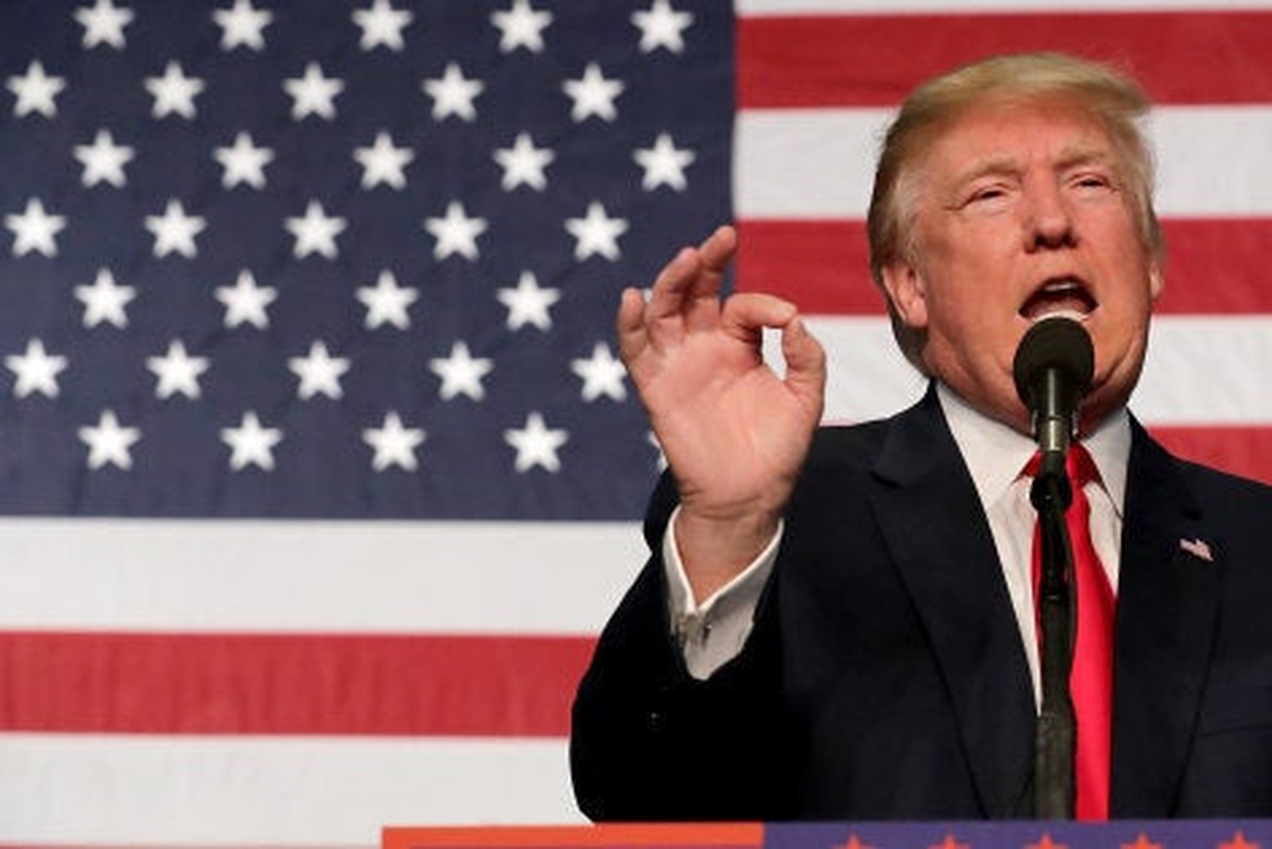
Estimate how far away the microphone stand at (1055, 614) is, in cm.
487.6
